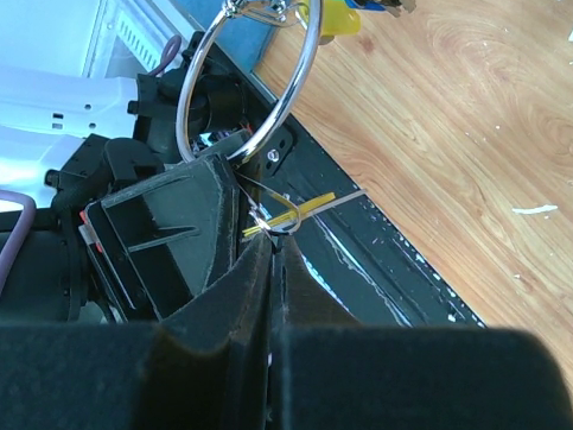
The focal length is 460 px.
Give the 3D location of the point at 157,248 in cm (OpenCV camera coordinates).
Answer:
(-5.6, 1.5, 20.3)

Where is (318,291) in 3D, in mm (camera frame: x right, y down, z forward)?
(7, 16, 97)

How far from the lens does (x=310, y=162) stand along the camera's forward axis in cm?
51.0

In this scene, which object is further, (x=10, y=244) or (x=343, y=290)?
(x=343, y=290)

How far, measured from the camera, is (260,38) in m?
0.49

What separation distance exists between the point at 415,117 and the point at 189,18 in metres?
0.33

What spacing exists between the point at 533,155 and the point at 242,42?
1.063 feet

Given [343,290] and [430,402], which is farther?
[343,290]

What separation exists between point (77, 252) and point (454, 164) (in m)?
0.31

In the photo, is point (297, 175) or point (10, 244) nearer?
point (10, 244)

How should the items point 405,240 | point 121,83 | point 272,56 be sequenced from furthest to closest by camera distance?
1. point 272,56
2. point 405,240
3. point 121,83

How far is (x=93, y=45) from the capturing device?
733mm

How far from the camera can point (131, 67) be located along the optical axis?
2.250 feet

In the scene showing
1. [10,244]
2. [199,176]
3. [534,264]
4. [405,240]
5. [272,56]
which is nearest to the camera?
[199,176]

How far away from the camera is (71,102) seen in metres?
0.41

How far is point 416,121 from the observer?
16.43 inches

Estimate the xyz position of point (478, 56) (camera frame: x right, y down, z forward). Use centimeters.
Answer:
(15.8, -13.0, 36.7)

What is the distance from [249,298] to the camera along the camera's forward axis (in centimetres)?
9.3

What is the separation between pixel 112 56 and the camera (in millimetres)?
710

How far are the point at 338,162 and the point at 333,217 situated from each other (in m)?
0.06

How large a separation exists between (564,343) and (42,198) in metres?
0.43

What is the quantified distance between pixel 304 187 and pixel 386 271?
5.08 inches

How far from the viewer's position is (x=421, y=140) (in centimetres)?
41.9
